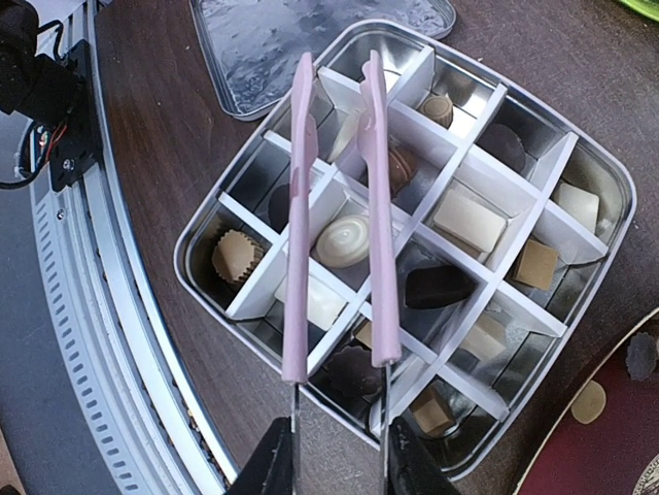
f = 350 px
1. alignment move for the tan round at pixel 589,404 (m)? Just the number. Use signs: + is right and up.
0.144, -0.056
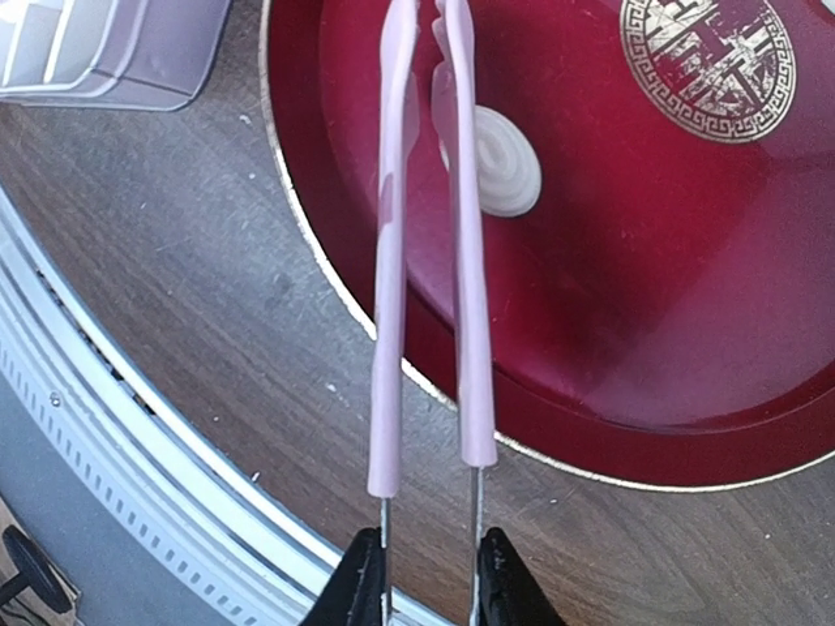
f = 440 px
2. alignment move for the red plate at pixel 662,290 (m)? Just the number. Count right and up as positive.
0.078, 0.039
